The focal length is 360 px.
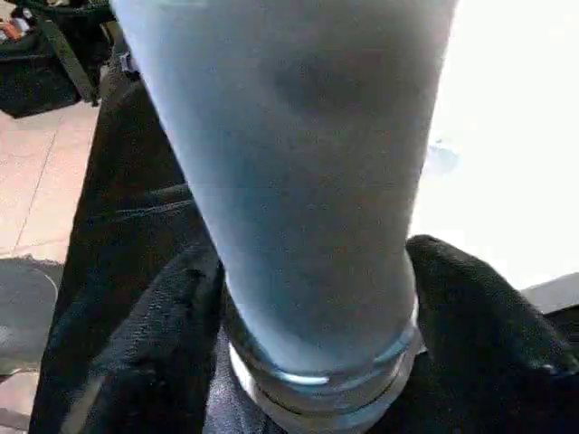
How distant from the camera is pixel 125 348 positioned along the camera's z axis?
6.2cm

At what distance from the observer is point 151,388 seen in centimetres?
5.8

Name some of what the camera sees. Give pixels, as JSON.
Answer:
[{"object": "near-corner leg", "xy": [298, 163]}]

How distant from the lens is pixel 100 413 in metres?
0.05
